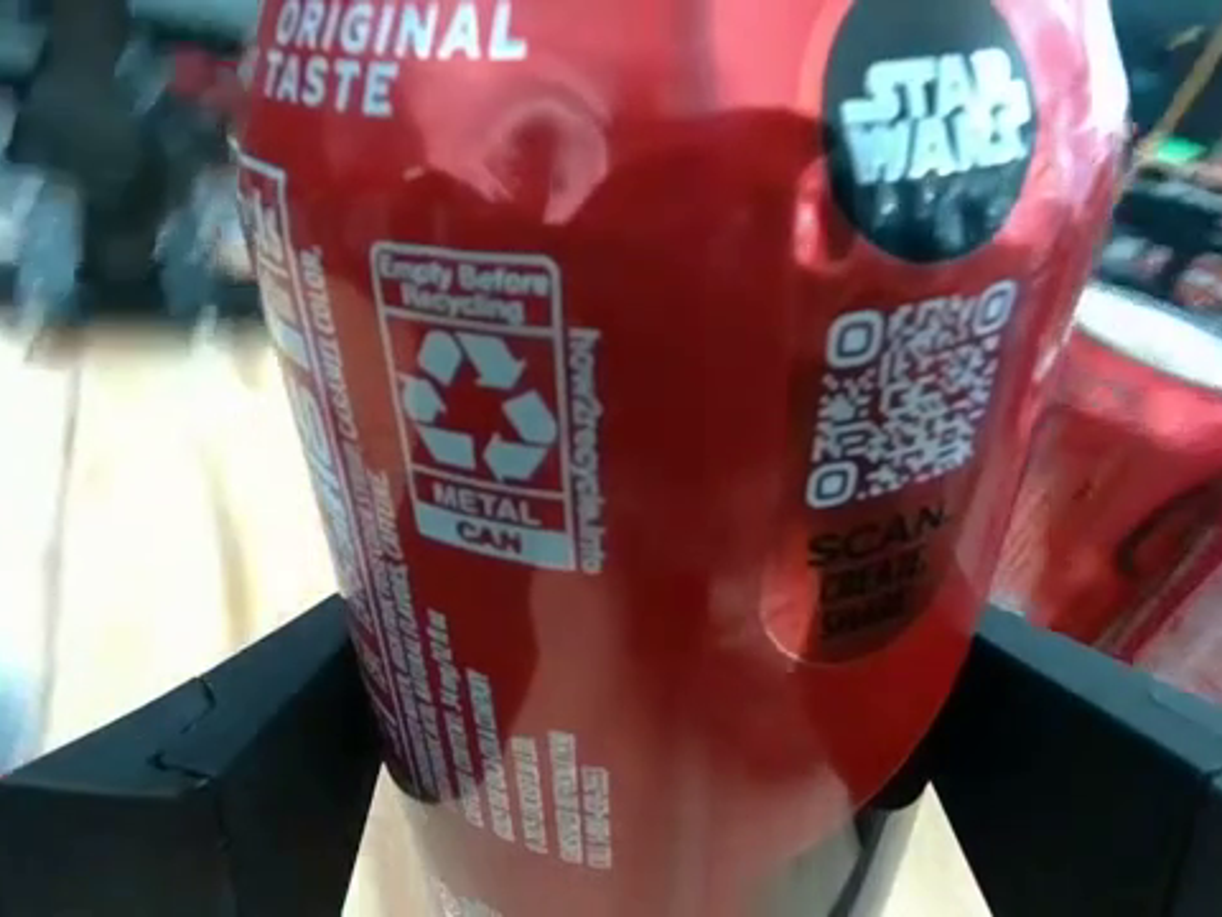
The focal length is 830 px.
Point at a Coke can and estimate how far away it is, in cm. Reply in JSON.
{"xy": [675, 238], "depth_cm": 5.0}
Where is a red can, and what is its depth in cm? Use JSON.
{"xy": [1151, 429], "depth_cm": 20.2}
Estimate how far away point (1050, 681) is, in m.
0.074
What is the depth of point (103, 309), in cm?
57.4
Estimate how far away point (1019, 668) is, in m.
0.078
